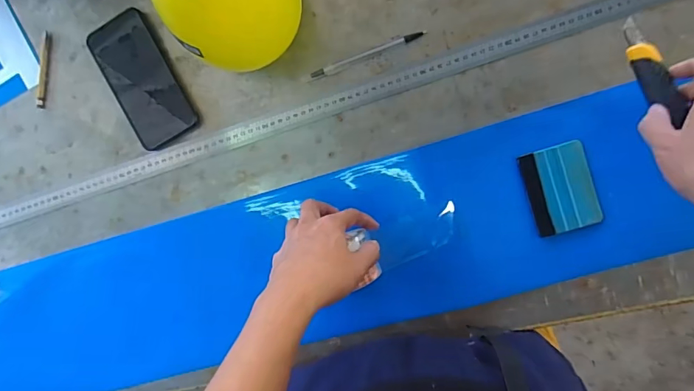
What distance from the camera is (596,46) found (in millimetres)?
512

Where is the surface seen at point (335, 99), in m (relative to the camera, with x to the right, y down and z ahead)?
(-0.014, -0.116, 0.547)

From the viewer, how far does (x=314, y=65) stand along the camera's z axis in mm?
544

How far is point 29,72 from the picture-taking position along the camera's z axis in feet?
1.922

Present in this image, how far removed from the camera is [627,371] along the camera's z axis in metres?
1.299

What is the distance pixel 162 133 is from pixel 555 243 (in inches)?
19.41

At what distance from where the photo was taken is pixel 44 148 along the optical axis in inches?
23.31

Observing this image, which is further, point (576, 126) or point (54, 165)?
point (54, 165)

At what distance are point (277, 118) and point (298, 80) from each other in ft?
0.171

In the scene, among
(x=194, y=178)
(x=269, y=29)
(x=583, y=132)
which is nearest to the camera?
(x=269, y=29)

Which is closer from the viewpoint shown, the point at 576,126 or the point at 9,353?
the point at 576,126

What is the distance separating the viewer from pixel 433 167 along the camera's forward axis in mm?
554

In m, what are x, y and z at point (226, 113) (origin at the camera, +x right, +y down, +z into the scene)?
(-0.151, -0.102, 0.563)

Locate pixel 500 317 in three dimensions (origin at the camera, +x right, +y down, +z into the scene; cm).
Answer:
(18.4, 14.6, 56.2)

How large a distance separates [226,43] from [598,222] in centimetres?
44.9

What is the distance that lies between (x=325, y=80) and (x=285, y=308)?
0.949 feet

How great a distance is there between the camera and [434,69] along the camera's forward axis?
532 millimetres

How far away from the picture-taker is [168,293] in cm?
71.2

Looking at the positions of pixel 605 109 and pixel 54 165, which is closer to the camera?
pixel 605 109

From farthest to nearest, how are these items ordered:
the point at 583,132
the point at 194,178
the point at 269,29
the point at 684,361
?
the point at 684,361 > the point at 194,178 > the point at 583,132 > the point at 269,29

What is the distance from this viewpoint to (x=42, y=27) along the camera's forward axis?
1.896 ft

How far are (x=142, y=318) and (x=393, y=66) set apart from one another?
0.528 m

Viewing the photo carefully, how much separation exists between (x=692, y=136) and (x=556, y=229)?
0.584 feet
